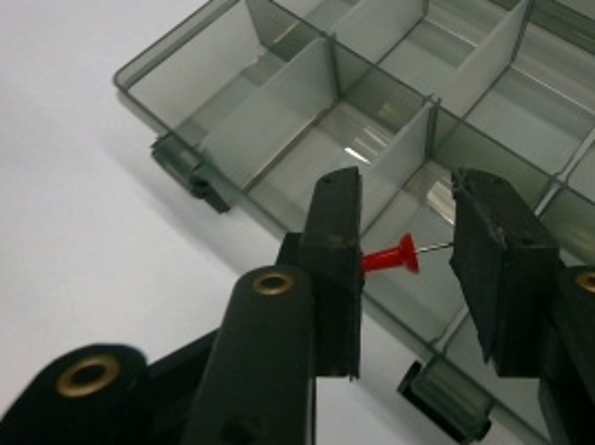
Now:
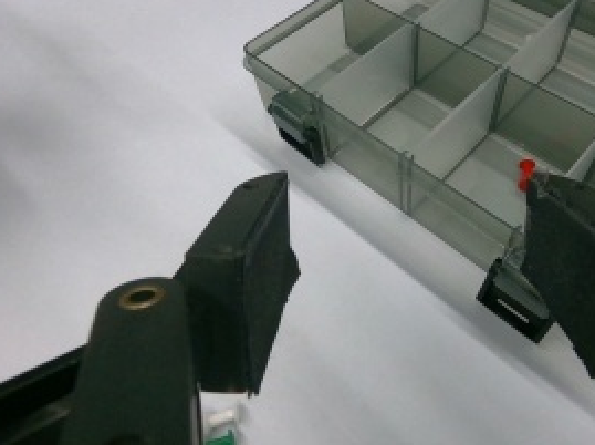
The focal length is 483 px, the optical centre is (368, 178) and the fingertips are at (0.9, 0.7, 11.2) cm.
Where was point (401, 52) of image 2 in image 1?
[315, 67]
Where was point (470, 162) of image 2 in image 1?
[401, 200]
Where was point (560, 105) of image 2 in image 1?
[494, 148]
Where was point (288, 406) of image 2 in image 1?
out of view
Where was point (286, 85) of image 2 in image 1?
[162, 131]
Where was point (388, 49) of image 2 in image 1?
[292, 72]
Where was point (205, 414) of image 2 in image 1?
out of view
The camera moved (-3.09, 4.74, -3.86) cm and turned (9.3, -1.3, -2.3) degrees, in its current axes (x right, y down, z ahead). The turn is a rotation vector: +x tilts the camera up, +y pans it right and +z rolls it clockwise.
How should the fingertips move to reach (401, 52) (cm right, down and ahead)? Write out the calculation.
Match in image 1: (315, 67)
Lens distortion: small
Without the rotation = (315, 67) rotated by (-9.3, 1.3, 2.3) degrees = (330, 146)
Parallax in y = 146 - 52 = 94 px
Pixels from centre = 146 - 178 = -32 px
Depth = (focal length * move down - pixels from centre * move ahead) / parallax = (483 * 4.74 - (-32) * (-3.86)) / 94 = (2289.42 - 123.52) / 94 = 2165.9 / 94 = 23.0 cm
Right of the camera = (x - centre x) * depth / focal length = (401 - 368) * 23.0 / 483 = 1.6 cm
Down from the camera = (y - centre y) * depth / focal length = (52 - 178) * 23.0 / 483 = -6.0 cm
Offset = (right, down, depth) - fingertips = (1.6, -6.0, 23.0) - (0.9, 0.7, 11.2) = (0.7, -6.7, 11.8) cm
Between the fingers? no
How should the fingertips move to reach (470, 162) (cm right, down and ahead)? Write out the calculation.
Match in image 1: (401, 200)
Lens distortion: small
Without the rotation = (401, 200) rotated by (-9.3, 1.3, 2.3) degrees = (410, 282)
Parallax in y = 282 - 162 = 120 px
Pixels from centre = 282 - 178 = 104 px
Depth = (focal length * move down - pixels from centre * move ahead) / parallax = (483 * 4.74 - 104 * (-3.86)) / 120 = (2289.42 - (-401.44)) / 120 = 2690.86 / 120 = 22.4 cm
Right of the camera = (x - centre x) * depth / focal length = (470 - 368) * 22.4 / 483 = 4.7 cm
Down from the camera = (y - centre y) * depth / focal length = (162 - 178) * 22.4 / 483 = -0.7 cm
Offset = (right, down, depth) - fingertips = (4.7, -0.7, 22.4) - (0.9, 0.7, 11.2) = (3.8, -1.4, 11.2) cm
Between the fingers? no
